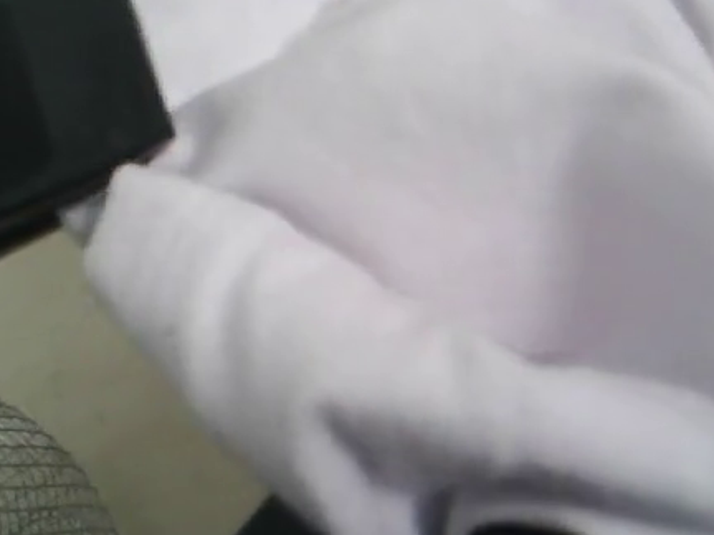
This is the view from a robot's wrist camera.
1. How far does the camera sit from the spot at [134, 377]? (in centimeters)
It's 24.5 cm away.
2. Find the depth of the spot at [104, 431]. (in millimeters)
Around 252 mm.
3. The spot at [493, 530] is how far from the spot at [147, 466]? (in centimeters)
Best guess: 16.8 cm.
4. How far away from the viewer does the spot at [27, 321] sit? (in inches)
Estimated at 12.2 in.
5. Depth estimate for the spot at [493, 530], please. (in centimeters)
Close to 8.0 cm.
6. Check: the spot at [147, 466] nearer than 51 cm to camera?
yes
